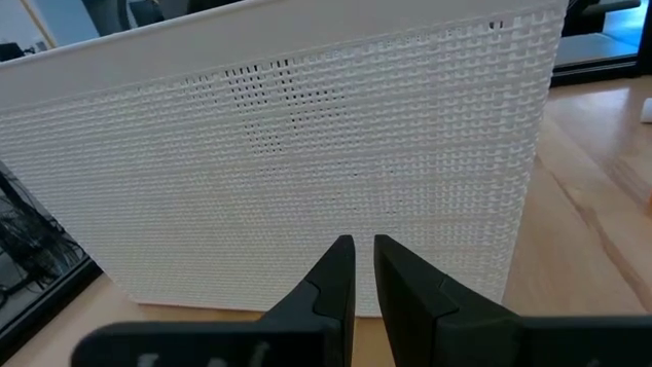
Q: How far does the spot at 36,239 lie from the point of view of this shot? No need to be exact. Reply in plain English.
A: Around 1760 millimeters.
Q: camera to the spot at 509,135 distance pls
No need to be exact. Reply in plain English.
A: The depth is 147 millimeters.
Q: depth from camera for the spot at 351,118
No need to be exact. Reply in plain English.
A: 159 millimeters or so.
Q: Which has the lower depth value, the spot at 336,99 or the spot at 457,296? Reply in plain English.
A: I'd say the spot at 457,296.
Q: If I'm looking through this camera, how far away is the spot at 378,245? No need to be exact. Reply in plain English.
A: It's roughly 99 millimeters from the lens.
